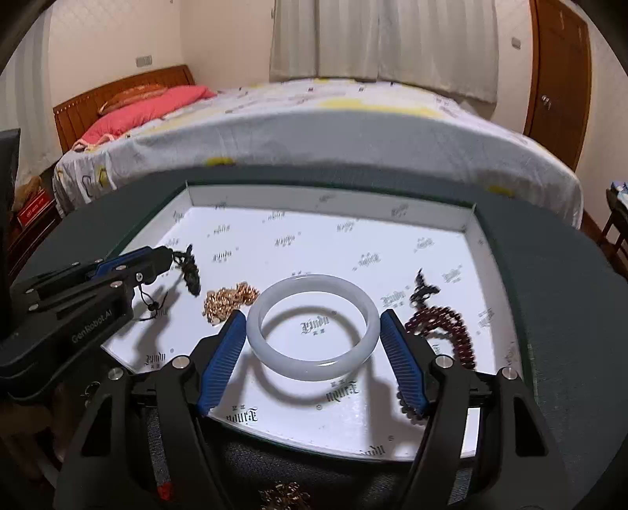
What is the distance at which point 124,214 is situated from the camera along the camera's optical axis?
1.016 ft

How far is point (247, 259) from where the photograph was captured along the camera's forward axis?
0.670ft

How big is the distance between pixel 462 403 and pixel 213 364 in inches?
3.06

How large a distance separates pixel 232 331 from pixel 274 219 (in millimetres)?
165

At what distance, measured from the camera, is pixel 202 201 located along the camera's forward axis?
27.3 cm

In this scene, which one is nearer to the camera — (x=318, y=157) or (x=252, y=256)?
(x=252, y=256)

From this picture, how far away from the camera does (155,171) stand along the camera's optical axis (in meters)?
0.503

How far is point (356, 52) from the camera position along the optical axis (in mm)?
1185

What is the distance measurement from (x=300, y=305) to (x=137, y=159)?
66.7 cm

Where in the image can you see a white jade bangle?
[314, 325]

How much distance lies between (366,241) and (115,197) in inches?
20.09

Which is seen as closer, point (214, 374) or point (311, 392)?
point (214, 374)

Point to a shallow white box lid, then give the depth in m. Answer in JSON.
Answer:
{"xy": [330, 200], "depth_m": 0.235}

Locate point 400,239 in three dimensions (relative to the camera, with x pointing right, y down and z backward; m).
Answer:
(0.080, -0.013, -0.212)

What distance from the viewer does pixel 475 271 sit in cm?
17.6

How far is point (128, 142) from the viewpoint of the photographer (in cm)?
51.0

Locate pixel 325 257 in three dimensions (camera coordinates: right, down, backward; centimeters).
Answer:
(1.0, 0.3, -20.1)

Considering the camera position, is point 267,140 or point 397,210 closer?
point 397,210

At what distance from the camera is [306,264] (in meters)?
0.195
